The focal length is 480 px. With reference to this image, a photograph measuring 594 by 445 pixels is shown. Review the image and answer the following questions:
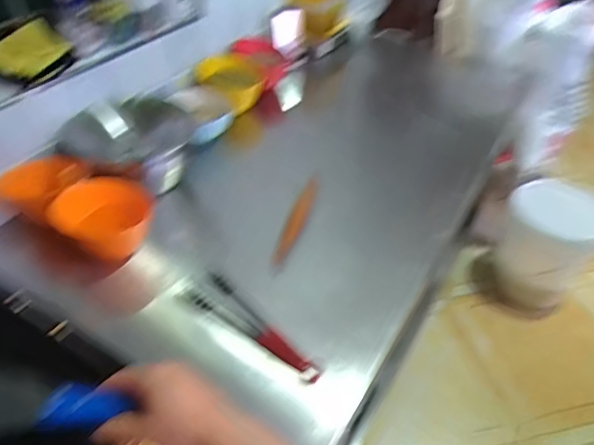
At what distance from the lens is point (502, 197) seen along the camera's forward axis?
178.9cm

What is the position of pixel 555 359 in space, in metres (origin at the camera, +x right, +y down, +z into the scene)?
(0.940, 0.498, 1.744)

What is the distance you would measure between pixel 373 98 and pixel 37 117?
1.131m

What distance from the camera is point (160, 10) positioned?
1118mm

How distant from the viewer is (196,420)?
36.7 centimetres

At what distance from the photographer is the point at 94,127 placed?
3.340 ft

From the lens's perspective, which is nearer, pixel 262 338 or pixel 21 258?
pixel 262 338

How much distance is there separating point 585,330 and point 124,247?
5.377ft

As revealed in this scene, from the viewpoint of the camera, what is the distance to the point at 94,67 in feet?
3.280

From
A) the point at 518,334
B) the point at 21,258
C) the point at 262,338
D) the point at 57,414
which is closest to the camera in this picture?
the point at 57,414

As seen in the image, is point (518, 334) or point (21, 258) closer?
point (21, 258)

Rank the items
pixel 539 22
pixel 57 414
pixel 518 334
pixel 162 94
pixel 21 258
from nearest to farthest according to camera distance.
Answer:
pixel 57 414 → pixel 21 258 → pixel 162 94 → pixel 539 22 → pixel 518 334

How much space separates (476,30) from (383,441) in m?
1.402

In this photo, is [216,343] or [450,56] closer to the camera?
[216,343]

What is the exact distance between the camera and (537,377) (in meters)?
1.748

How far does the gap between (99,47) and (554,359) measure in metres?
1.767

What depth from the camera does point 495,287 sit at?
1828 millimetres

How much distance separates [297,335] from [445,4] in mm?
1421

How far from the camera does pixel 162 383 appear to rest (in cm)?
39.9

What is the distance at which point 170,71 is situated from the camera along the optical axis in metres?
1.252

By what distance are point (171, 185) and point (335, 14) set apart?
0.882 metres

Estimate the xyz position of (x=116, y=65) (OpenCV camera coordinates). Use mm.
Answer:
(-400, -349, 1065)

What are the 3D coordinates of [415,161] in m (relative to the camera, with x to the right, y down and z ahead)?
(0.430, -0.222, 1.748)
